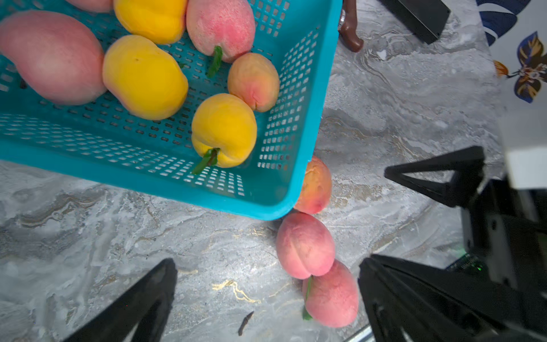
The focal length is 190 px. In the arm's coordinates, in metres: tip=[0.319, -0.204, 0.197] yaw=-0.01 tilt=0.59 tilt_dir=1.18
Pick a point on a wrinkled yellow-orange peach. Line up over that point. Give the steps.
Wrinkled yellow-orange peach: at (253, 77)
Going straight down, the gripper lands at: (238, 210)
Error right in the image ≈ 0.011 m
Error up in the image ≈ 0.149 m
Image right, in the arm's axes = (cos(yaw), sin(yaw)) = (cos(-0.01), sin(-0.01)) = (1.000, -0.010)
Image up, in the arm's axes = (-sin(yaw), cos(yaw)) = (0.010, 1.000)
Move = error right · image right + error up · image up = 0.011 · (1.000, -0.010) + 0.149 · (0.010, 1.000) = (0.012, 0.149) m
New position = tip + move = (0.319, -0.204) + (0.012, 0.149) = (0.331, -0.055) m
Length of the move = √(0.012² + 0.149²) = 0.149 m
Lined up before the move (within 0.02 m)? 0.149 ≥ 0.02, so no
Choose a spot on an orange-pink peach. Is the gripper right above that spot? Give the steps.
Orange-pink peach: at (304, 244)
Going straight down, the gripper lands at: (238, 210)
Error right in the image ≈ 0.072 m
Error up in the image ≈ -0.029 m
Image right, in the arm's axes = (cos(yaw), sin(yaw)) = (cos(-0.01), sin(-0.01)) = (1.000, -0.010)
Image up, in the arm's axes = (-sin(yaw), cos(yaw)) = (0.010, 1.000)
Move = error right · image right + error up · image up = 0.072 · (1.000, -0.010) + (-0.029) · (0.010, 1.000) = (0.072, -0.030) m
New position = tip + move = (0.319, -0.204) + (0.072, -0.030) = (0.391, -0.234) m
Length of the move = √(0.072² + (-0.030)²) = 0.078 m
Lined up (within 0.02 m)? 0.078 ≥ 0.02, so no
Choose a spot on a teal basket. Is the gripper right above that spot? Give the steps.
Teal basket: at (90, 141)
Going straight down, the gripper lands at: (238, 210)
Error right in the image ≈ -0.155 m
Error up in the image ≈ 0.078 m
Image right, in the arm's axes = (cos(yaw), sin(yaw)) = (cos(-0.01), sin(-0.01)) = (1.000, -0.010)
Image up, in the arm's axes = (-sin(yaw), cos(yaw)) = (0.010, 1.000)
Move = error right · image right + error up · image up = -0.155 · (1.000, -0.010) + 0.078 · (0.010, 1.000) = (-0.154, 0.080) m
New position = tip + move = (0.319, -0.204) + (-0.154, 0.080) = (0.165, -0.124) m
Length of the move = √((-0.154)² + 0.080²) = 0.174 m
Lined up (within 0.02 m)? 0.174 ≥ 0.02, so no
